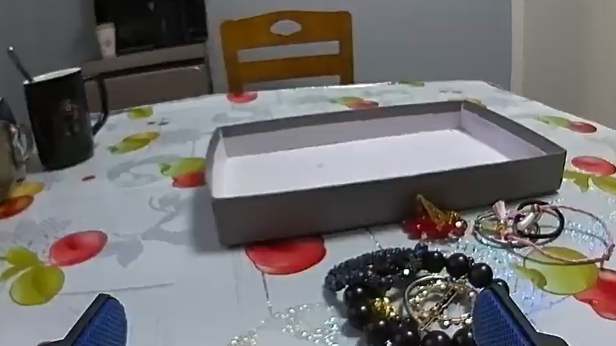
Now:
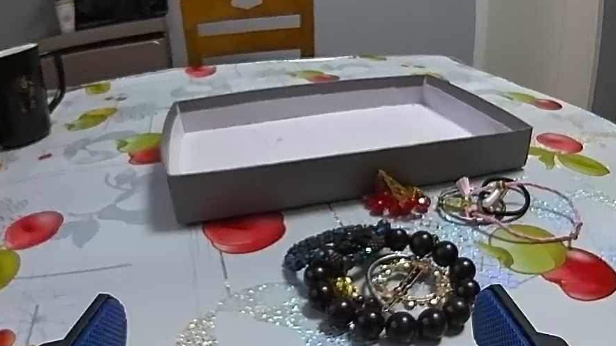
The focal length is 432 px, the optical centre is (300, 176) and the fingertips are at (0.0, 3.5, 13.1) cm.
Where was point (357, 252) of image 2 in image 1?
[395, 273]
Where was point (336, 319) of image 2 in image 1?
[374, 338]
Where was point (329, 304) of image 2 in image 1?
[367, 323]
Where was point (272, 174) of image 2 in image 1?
[313, 198]
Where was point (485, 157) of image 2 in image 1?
[521, 181]
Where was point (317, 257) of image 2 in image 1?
[356, 278]
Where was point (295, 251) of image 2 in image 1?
[335, 272]
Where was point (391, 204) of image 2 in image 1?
[428, 228]
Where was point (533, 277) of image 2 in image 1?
[566, 298]
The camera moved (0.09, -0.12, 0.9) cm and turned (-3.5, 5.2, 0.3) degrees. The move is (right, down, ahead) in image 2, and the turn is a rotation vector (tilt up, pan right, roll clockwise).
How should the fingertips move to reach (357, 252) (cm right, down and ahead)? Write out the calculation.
In image 1: (395, 273)
Lens distortion: small
With the camera's turn undone = (395, 273) rotated by (3.5, -5.2, -0.3) degrees = (354, 244)
Disparity in y = 244 - 252 = -8 px, too small to triangulate
Estimated depth ≈ 23.0 cm
Right of the camera = (x - centre x) * depth / focal length = (357 - 300) * 23.0 / 432 = 3.0 cm
Down from the camera = (y - centre y) * depth / focal length = (252 - 176) * 23.0 / 432 = 4.0 cm
Offset = (right, down, depth) - fingertips = (3.0, 4.0, 23.0) - (0.0, 3.5, 13.1) = (3.0, 0.5, 9.9) cm
Between the fingers? no
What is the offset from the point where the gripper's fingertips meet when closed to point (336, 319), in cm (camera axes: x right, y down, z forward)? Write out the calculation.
In image 1: (374, 338)
Lens distortion: too large to triangulate
Estimated depth ≈ 19.2 cm
Right of the camera ≈ 1.6 cm
Down from the camera ≈ 6.6 cm
Offset = (right, down, depth) - fingertips = (1.6, 6.6, 19.2) - (0.0, 3.5, 13.1) = (1.6, 3.1, 6.1) cm
Between the fingers? no
